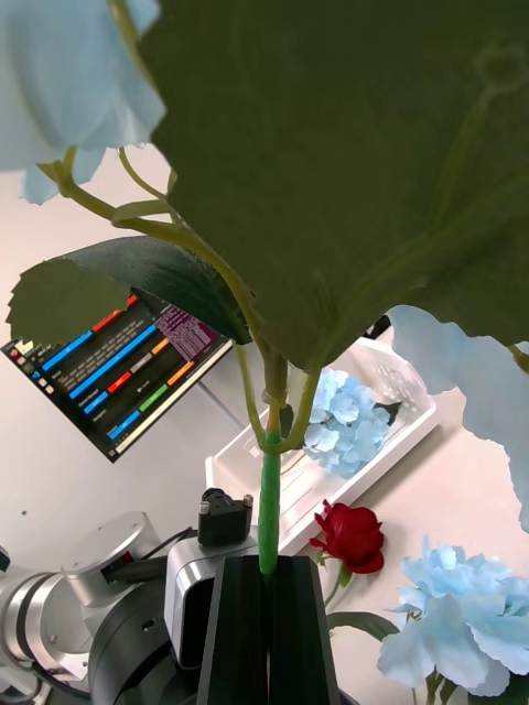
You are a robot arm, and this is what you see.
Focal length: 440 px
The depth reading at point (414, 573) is 30 centimetres.
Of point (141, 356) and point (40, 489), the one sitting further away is point (40, 489).
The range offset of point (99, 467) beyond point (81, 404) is 57 centimetres.
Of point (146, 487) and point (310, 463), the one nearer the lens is point (310, 463).
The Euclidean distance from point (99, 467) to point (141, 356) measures 84 centimetres.
